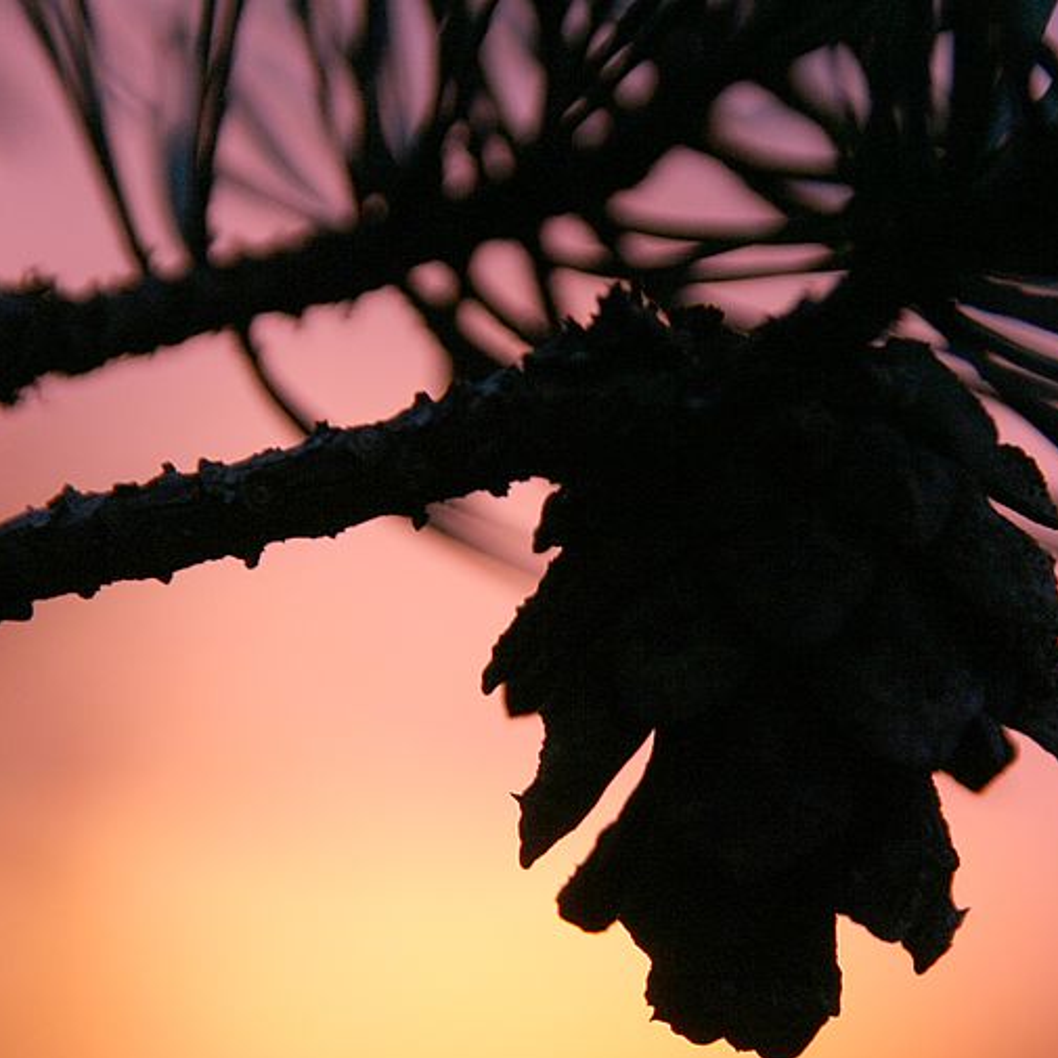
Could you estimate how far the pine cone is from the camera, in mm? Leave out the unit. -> 146
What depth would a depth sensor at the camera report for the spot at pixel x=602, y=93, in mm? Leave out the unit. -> 168
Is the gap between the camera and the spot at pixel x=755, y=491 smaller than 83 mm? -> no
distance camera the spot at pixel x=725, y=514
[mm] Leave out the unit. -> 142
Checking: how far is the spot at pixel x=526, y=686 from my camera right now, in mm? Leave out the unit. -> 150
